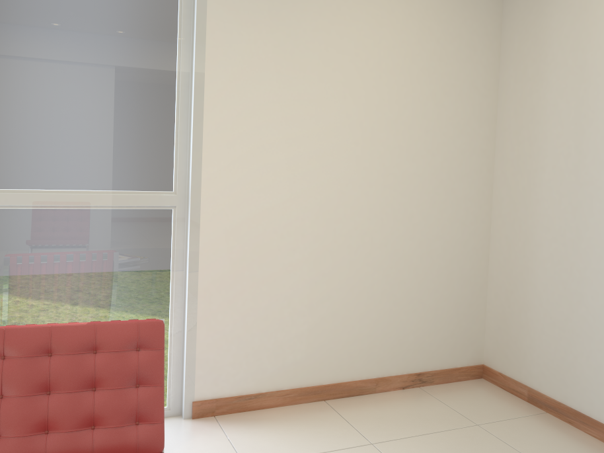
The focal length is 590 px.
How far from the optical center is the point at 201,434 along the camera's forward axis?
10.5 ft

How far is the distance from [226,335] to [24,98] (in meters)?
1.67

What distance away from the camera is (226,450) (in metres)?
3.05

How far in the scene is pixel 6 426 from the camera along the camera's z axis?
2164mm

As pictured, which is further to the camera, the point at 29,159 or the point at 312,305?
the point at 312,305

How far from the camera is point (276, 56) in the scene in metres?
3.31

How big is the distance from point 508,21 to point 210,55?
2073mm

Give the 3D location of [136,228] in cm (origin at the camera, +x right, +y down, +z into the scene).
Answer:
(-90, 1, 319)

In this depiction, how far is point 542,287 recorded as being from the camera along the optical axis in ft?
12.1

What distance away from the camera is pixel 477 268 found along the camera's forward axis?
408 centimetres

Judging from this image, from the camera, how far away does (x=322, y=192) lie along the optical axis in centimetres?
353

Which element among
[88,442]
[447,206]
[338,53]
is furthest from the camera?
[447,206]

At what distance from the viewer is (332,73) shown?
11.4 ft

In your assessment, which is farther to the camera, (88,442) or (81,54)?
(81,54)

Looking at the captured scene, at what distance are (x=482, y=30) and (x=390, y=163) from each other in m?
1.14

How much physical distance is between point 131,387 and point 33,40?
1.78m

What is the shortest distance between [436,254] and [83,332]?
2.40m

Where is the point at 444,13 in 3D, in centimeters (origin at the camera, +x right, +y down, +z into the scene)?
(93, -138, 373)

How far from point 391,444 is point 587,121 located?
211cm

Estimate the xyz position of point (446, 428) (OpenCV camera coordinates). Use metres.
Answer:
(0.82, 1.13, 3.40)

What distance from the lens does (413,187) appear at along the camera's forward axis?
3.79 metres

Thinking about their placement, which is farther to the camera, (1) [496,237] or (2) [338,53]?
(1) [496,237]

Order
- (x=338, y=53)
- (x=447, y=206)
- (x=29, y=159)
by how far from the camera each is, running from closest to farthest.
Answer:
(x=29, y=159), (x=338, y=53), (x=447, y=206)
